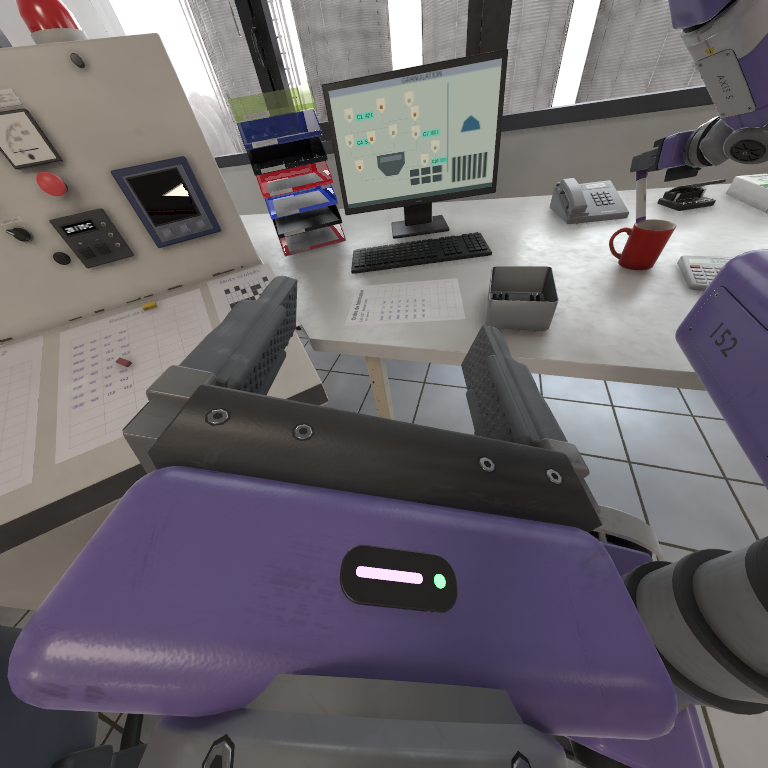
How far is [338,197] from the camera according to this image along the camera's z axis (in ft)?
5.99

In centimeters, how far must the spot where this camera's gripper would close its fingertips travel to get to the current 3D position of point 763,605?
44.6

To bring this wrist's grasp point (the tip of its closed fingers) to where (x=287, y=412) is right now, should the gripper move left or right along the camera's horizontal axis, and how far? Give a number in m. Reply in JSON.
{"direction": "left", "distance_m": 0.024}

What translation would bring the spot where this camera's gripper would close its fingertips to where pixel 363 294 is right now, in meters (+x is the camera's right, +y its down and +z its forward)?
(-0.061, -0.229, 0.668)

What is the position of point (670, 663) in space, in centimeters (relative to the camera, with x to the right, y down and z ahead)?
(38.7, 37.7, 38.1)

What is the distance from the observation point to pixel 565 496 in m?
0.07

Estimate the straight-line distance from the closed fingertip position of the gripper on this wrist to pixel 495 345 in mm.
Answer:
55

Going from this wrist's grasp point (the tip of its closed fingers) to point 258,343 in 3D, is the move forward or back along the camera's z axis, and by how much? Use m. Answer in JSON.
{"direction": "back", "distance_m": 0.055}

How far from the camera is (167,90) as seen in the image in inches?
21.81

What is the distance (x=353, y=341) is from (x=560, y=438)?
596mm

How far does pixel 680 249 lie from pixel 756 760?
48.31 inches

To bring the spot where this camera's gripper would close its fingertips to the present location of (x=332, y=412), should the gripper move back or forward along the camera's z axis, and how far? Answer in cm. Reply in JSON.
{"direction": "back", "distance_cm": 8.3}

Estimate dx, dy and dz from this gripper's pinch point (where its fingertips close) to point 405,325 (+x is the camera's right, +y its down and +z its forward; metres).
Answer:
(0.050, -0.111, 0.532)

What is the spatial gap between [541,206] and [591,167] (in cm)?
57.1

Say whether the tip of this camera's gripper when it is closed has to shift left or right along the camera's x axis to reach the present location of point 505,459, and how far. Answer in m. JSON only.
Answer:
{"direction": "right", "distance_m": 0.028}

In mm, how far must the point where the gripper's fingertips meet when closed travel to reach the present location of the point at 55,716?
643

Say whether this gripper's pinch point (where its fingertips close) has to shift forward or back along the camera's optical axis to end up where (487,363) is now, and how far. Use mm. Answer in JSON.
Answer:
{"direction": "back", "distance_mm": 24}

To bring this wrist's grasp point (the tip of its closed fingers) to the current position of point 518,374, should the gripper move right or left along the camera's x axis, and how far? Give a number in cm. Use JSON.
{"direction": "right", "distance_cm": 5.4}

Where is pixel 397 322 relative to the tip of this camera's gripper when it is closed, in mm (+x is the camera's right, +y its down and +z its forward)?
(31, -121, 545)

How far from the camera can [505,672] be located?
4.0 centimetres
